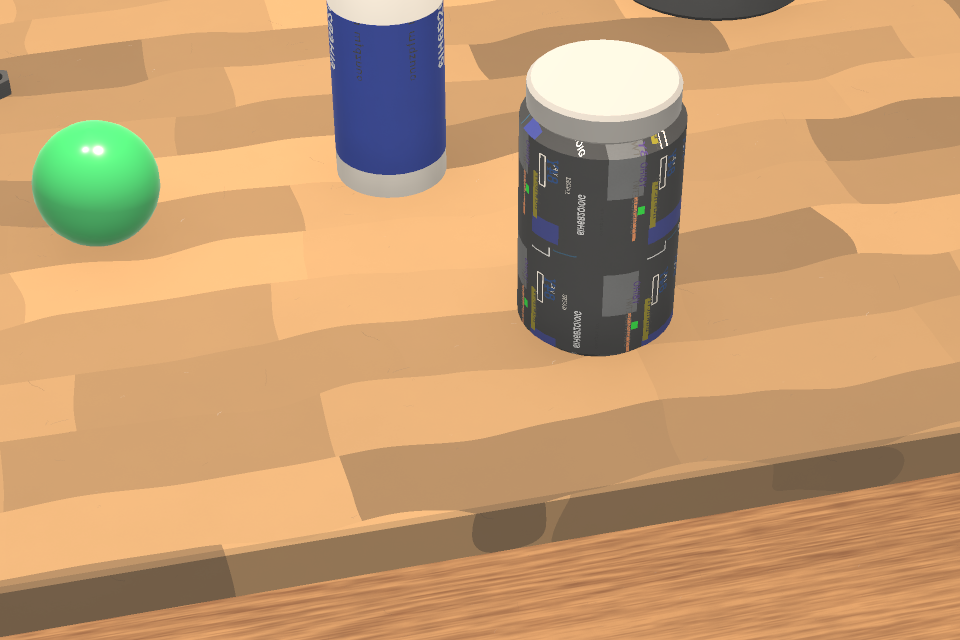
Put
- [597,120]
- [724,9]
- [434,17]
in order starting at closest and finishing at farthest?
[597,120] < [434,17] < [724,9]

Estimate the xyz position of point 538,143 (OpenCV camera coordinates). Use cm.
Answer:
(2.7, -8.0, 84.2)

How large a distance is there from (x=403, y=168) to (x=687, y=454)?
251mm

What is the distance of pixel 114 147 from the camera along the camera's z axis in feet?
3.10

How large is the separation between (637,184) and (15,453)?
1.019 feet

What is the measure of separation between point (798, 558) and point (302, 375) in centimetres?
127.9

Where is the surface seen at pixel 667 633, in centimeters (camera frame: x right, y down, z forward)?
(20.1, 33.5, 198.7)

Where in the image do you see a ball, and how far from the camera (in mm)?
[96,183], 938 mm

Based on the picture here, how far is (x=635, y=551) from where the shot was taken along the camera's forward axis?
2.08 metres

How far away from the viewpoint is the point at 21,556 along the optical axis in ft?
2.63

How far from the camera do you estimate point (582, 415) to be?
873 millimetres

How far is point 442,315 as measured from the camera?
3.064ft

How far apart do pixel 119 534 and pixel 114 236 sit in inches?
7.96

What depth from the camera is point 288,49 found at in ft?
3.76

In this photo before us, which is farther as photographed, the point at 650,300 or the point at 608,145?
the point at 650,300

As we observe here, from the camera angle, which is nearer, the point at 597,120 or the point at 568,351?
the point at 597,120

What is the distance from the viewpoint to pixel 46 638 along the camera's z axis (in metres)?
1.99

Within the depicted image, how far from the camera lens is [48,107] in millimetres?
1093
